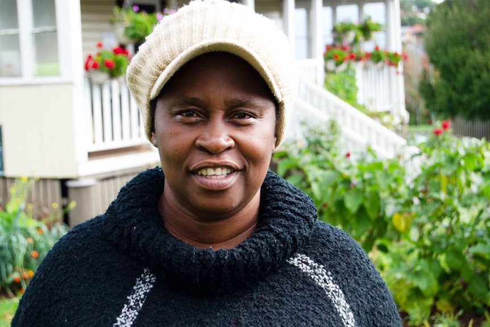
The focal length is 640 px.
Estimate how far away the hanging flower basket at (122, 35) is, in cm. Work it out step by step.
Opposite edges: (116, 22), (127, 45)
Physical span ≈ 32.3 cm
Apparent span = √((127 − 116)² + (45 − 22)²) = 25 px
Depth = focal length × physical span / apparent span = 640 × 32.3 / 25 = 826.9 cm
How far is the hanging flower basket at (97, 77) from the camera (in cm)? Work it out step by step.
Opposite edges: (89, 77), (109, 77)
Physical span ≈ 22.1 cm
Apparent span = 109 − 89 = 20 px
Depth = focal length × physical span / apparent span = 640 × 22.1 / 20 = 707.2 cm
